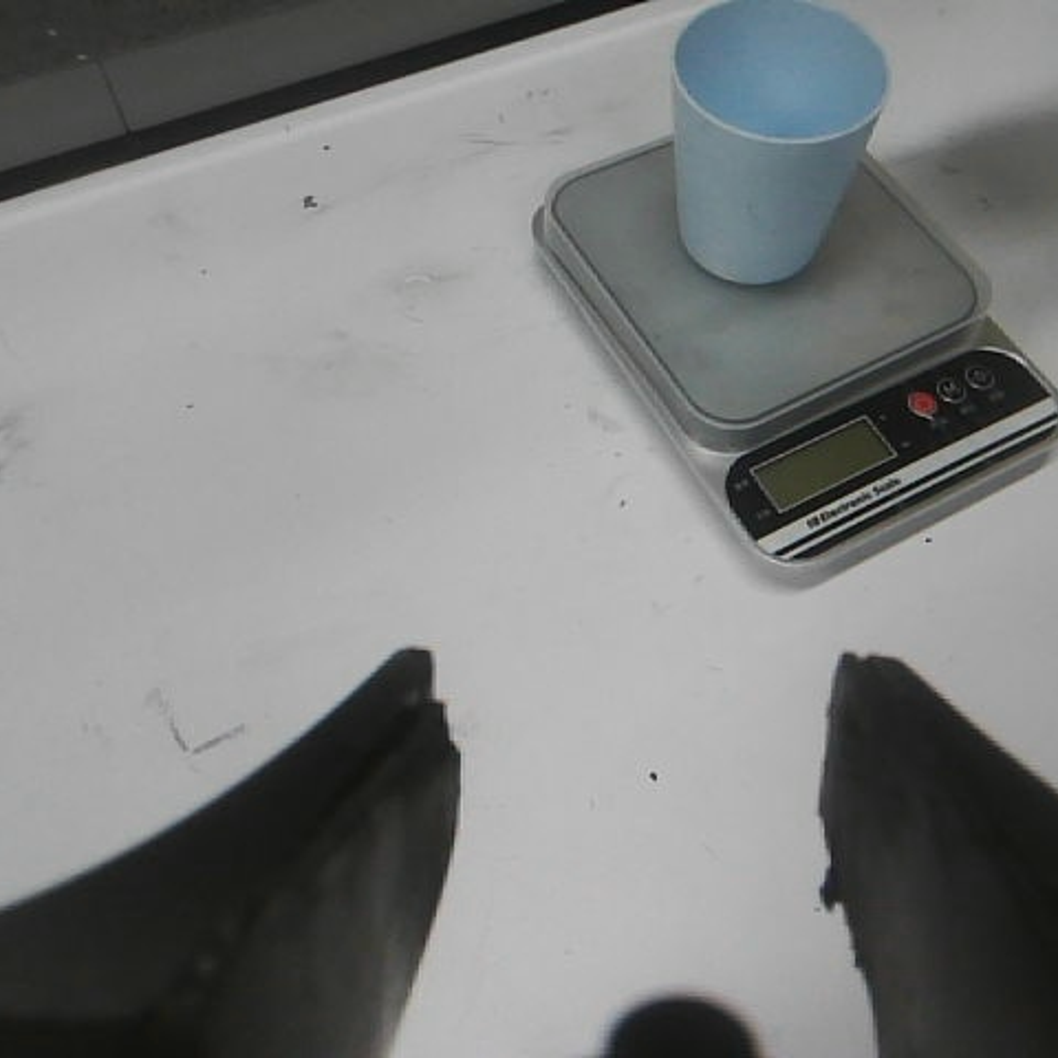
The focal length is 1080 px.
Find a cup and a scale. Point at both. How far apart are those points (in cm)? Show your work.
Cup: at (776, 78), depth ≈ 40.9 cm
Scale: at (845, 402), depth ≈ 41.8 cm
Difference across the image ≈ 12.4 cm
Depth difference = 41.8 - 40.9 = 0.9 cm
Straight-line distance = √(difference across the image² + depth difference²) = √(12.4² + 0.9²) = 12.4 cm
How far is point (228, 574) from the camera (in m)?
0.389
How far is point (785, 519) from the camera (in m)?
0.391
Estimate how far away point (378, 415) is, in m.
0.430
